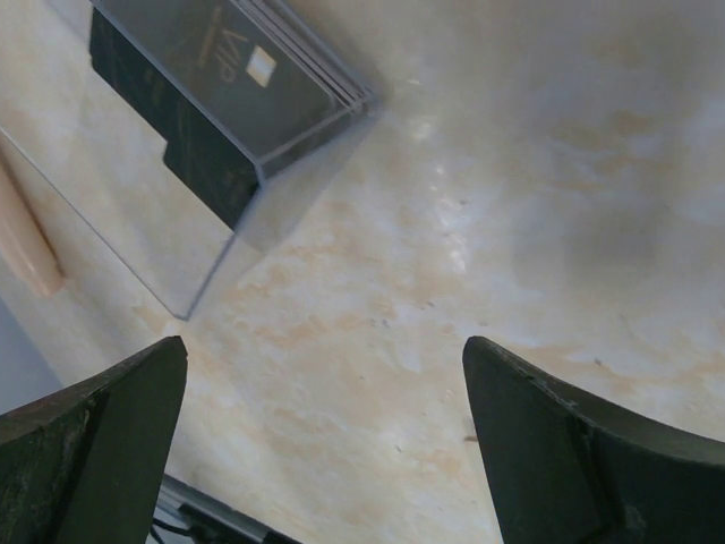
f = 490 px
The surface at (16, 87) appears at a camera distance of 28 cm.
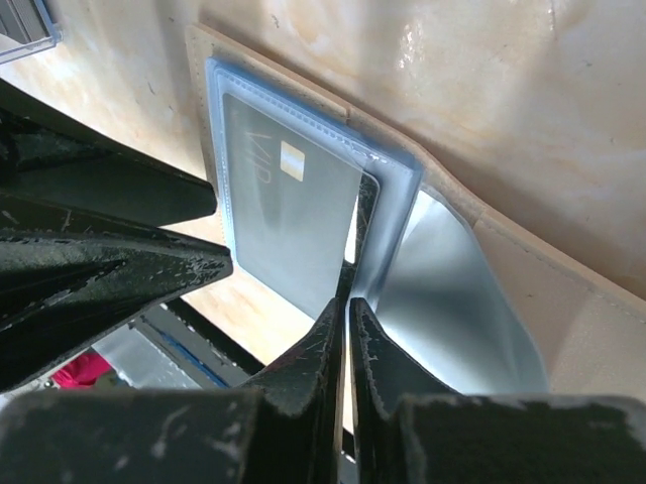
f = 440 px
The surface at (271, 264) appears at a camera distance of 17 cm.
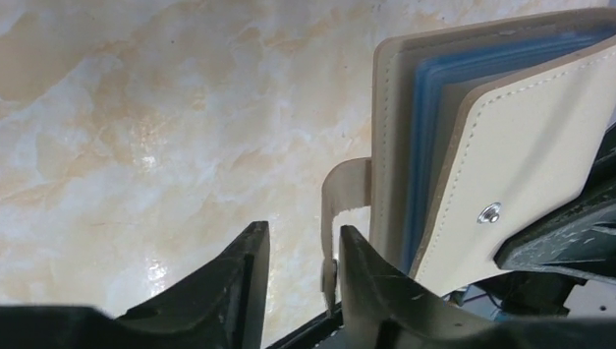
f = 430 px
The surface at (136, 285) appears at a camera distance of 23 cm.
